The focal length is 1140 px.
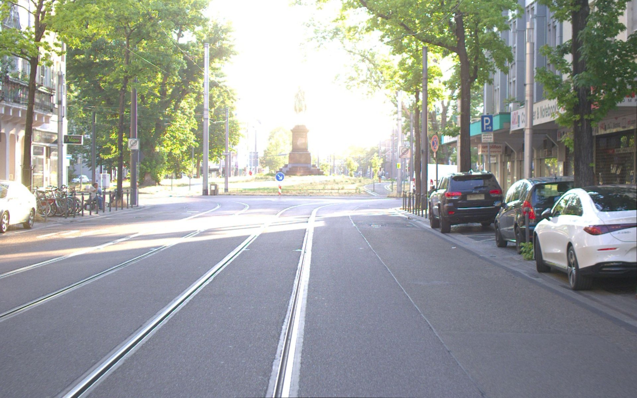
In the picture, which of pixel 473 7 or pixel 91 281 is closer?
pixel 91 281

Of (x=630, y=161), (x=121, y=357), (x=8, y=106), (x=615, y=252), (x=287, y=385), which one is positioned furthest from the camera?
(x=8, y=106)

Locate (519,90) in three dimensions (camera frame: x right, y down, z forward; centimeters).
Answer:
(1022, -521, 5712)

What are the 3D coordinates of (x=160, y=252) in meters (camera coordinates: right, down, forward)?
(-3.20, 1.17, 23.28)

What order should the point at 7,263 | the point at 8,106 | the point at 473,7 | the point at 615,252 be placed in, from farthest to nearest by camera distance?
1. the point at 8,106
2. the point at 473,7
3. the point at 7,263
4. the point at 615,252

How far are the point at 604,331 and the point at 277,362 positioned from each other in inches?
162

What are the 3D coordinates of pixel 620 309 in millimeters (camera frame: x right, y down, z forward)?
(3787, 1414, 14147)

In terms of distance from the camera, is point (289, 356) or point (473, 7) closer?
point (289, 356)

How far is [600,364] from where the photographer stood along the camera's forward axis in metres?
9.74

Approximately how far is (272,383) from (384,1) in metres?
30.9

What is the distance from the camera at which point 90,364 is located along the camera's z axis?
9320mm

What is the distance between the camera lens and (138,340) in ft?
35.2

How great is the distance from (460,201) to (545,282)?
1537 centimetres

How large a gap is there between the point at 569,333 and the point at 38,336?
531 centimetres

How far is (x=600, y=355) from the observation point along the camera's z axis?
33.4 feet

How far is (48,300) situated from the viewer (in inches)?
555

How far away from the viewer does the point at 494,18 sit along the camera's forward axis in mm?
37007

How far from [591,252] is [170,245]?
1220 cm

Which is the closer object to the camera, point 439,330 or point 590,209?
point 439,330

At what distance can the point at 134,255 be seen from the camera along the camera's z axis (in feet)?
72.3

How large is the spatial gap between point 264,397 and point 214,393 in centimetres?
39

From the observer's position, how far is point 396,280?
17.2 m

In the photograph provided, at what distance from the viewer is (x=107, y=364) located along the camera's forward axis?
9439mm
